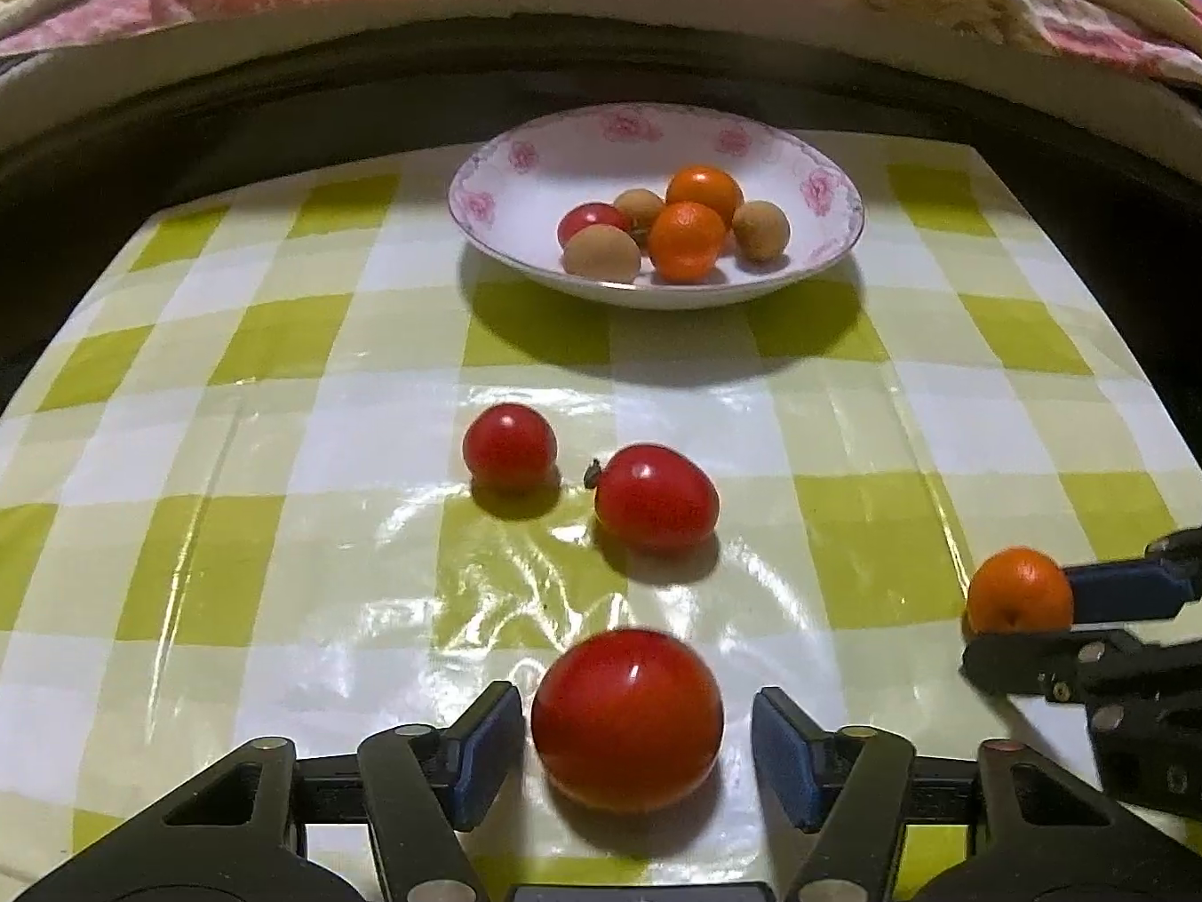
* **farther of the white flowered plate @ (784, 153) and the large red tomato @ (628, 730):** the white flowered plate
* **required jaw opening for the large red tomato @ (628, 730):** 4.0 centimeters
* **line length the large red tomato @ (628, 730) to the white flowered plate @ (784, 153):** 30.0 centimeters
